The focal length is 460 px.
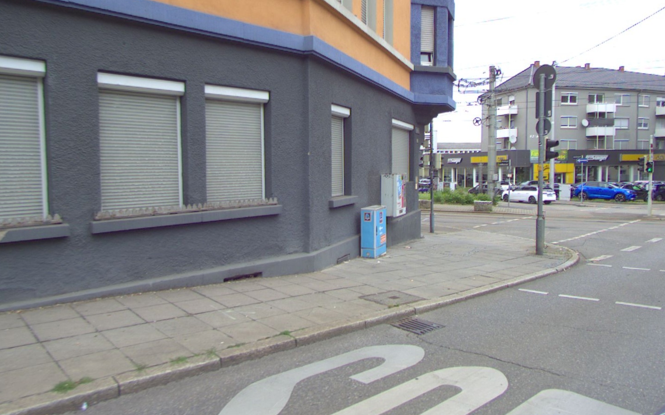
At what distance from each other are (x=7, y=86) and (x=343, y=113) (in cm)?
591

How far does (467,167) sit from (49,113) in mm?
71158

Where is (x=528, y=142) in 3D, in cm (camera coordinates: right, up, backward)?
(2360, 761, -5835)

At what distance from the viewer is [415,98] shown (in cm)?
1397

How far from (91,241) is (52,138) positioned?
125 centimetres

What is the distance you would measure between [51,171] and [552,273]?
872 cm

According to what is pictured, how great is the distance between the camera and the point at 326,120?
838cm

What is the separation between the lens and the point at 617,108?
5972cm

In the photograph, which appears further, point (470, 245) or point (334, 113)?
point (470, 245)

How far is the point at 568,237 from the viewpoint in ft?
55.3

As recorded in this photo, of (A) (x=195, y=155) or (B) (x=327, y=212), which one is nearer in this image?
(A) (x=195, y=155)

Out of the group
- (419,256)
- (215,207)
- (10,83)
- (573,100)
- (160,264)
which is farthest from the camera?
(573,100)

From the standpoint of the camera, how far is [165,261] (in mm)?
6120

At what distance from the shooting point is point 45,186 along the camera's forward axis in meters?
5.15

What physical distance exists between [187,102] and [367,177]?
17.2 feet

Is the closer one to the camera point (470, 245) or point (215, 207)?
point (215, 207)

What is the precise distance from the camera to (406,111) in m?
13.7

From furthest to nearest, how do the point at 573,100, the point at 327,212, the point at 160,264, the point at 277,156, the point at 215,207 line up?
the point at 573,100 > the point at 327,212 > the point at 277,156 > the point at 215,207 > the point at 160,264

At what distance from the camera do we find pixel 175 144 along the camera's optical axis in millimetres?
6332

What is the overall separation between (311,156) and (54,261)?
4222 mm

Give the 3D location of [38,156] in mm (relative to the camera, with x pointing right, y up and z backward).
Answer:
(-3440, 577, -5100)

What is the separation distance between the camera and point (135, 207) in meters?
5.99

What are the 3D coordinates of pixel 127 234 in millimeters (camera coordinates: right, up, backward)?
(-2633, -336, -5706)
